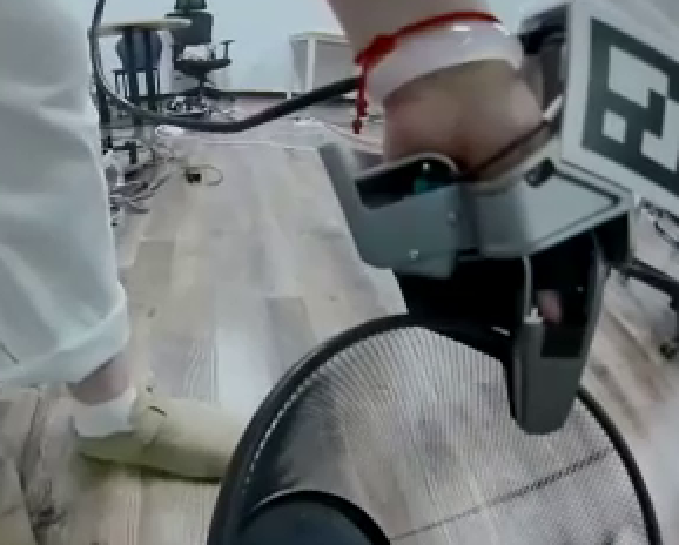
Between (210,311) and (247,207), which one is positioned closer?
(210,311)

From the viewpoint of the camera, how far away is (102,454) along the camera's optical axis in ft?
1.131

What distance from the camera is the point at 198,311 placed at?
687mm

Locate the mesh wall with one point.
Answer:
[501,503]

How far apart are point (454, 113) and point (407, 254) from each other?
0.058m

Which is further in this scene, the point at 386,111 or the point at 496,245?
the point at 386,111

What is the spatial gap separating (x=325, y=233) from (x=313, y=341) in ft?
1.592

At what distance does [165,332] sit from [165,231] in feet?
1.508

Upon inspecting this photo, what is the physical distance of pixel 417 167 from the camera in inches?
5.88

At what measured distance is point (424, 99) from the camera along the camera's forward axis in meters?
0.150

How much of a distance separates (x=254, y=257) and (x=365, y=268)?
283 millimetres

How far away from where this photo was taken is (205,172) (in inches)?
57.76

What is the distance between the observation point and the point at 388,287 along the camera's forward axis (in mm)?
910

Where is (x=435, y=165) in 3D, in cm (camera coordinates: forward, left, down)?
(14.7, -3.7, -4.1)

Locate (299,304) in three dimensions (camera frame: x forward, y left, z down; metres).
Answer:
(0.774, 0.084, 0.066)

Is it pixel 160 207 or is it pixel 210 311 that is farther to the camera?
pixel 160 207

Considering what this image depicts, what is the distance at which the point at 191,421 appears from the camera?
0.385m

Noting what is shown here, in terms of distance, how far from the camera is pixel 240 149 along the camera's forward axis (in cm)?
186.0
